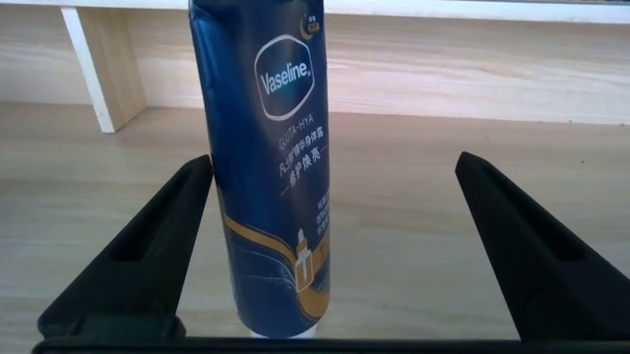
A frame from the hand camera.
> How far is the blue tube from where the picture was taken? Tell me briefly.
In camera coordinates, the blue tube has a depth of 104 mm.
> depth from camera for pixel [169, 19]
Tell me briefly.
From the viewpoint of this photo, pixel [169, 19] is 407 mm away.
